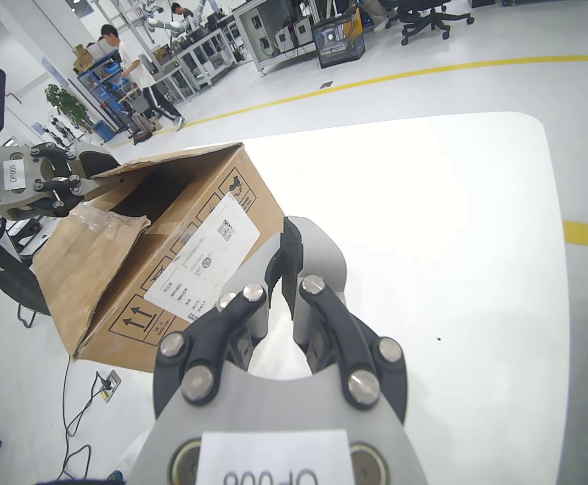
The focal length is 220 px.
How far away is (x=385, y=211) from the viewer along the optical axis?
305 mm

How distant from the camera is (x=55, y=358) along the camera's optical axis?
134.6cm

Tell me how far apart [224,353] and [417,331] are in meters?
0.21

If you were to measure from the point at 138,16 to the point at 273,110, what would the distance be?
4255 millimetres

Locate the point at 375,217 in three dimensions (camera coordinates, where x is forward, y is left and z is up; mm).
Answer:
(307, -126, 22)

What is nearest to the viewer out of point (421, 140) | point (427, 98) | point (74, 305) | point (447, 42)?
point (74, 305)

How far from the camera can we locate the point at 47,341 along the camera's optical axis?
150.7 centimetres

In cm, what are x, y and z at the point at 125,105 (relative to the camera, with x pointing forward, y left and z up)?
(446.9, 338.6, 268.2)

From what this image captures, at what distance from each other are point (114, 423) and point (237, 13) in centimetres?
426.9

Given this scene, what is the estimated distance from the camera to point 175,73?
14.092 feet

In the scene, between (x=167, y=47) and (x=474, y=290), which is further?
(x=167, y=47)

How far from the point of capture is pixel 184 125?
344.6cm

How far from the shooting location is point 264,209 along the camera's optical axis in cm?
28.0

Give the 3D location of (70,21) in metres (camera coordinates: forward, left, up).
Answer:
(3.509, 3.980, 3.928)

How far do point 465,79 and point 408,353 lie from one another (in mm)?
2068

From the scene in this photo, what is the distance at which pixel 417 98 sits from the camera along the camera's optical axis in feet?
4.90

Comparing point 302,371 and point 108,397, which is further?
point 108,397

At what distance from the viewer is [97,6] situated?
3.88 m

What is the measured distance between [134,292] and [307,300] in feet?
0.55

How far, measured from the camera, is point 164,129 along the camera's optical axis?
3.89 metres

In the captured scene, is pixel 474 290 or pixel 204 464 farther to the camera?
pixel 474 290

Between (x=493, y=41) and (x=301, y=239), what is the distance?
110.52 inches

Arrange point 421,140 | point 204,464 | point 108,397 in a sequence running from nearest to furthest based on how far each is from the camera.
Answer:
point 204,464, point 421,140, point 108,397
